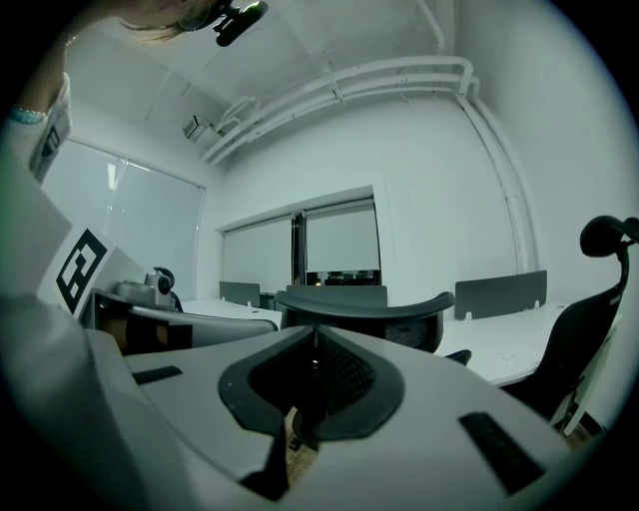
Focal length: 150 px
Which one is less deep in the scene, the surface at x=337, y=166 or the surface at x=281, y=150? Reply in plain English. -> The surface at x=337, y=166 is closer to the camera.
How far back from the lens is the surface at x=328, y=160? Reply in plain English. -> Roughly 129 cm from the viewpoint.
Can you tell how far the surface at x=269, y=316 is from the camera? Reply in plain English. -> It's about 111 cm away.
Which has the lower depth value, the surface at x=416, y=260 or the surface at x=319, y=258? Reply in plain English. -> The surface at x=416, y=260 is closest.
